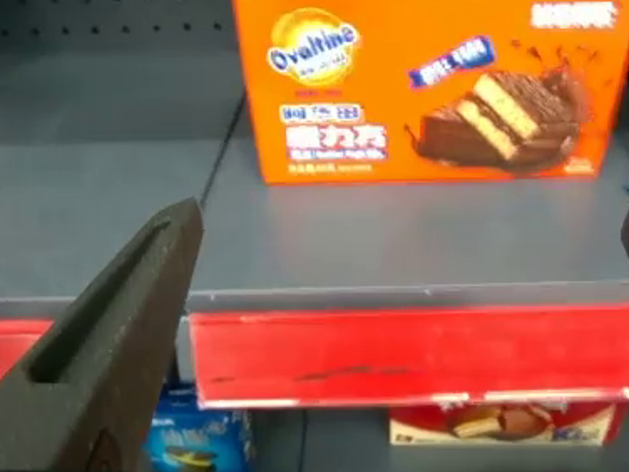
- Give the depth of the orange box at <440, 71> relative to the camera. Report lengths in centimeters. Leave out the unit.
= 24.8
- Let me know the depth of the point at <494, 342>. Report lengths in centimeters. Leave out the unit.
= 21.7
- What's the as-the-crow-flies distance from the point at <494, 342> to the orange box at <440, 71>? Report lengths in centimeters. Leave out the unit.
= 12.5
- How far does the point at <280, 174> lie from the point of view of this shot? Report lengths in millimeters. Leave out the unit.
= 290
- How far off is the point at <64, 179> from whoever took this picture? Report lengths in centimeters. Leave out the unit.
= 31.4
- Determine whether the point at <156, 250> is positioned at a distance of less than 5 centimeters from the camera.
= Nope.
